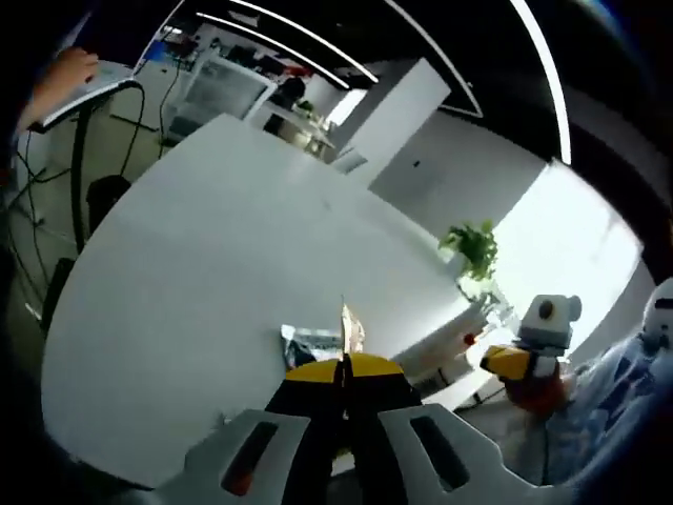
Range to the spot at (470, 213)? Use a full sentence. Answer: Looking through the camera, the spot at (470, 213) is about 2.520 metres away.
What's the 3D distance the white table seen at (210, 242) to the potted plant seen at (473, 247)? Use a full sentence. Answer: The distance separating the white table seen at (210, 242) and the potted plant seen at (473, 247) is roughly 1.227 metres.
The spot at (220, 261) or the spot at (481, 215): which one is farther away from the camera? Use a full sentence. Answer: Seen from the camera, of the spot at (220, 261) and the spot at (481, 215) the further one is the spot at (481, 215).
